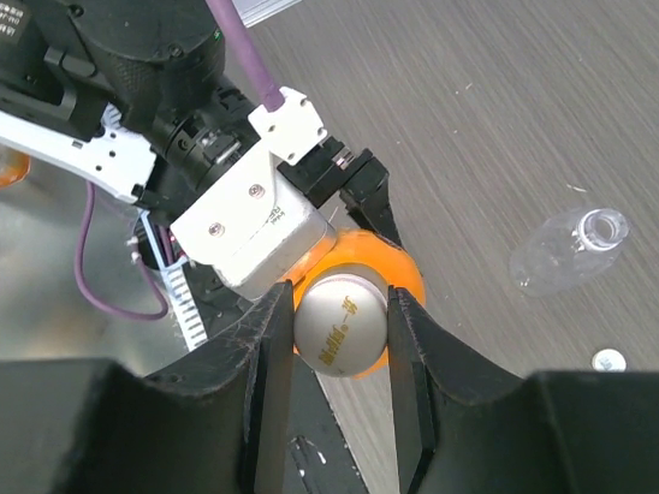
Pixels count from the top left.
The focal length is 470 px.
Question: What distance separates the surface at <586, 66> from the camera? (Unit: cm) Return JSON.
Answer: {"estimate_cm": 57.2}

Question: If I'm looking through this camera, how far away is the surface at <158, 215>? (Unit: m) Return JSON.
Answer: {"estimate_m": 0.504}

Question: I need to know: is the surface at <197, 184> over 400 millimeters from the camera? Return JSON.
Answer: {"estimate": false}

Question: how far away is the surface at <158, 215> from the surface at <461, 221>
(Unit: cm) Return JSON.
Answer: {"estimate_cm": 34.2}

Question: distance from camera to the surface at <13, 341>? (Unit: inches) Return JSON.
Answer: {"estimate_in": 24.5}

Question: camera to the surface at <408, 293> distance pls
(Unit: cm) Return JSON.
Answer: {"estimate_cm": 13.0}

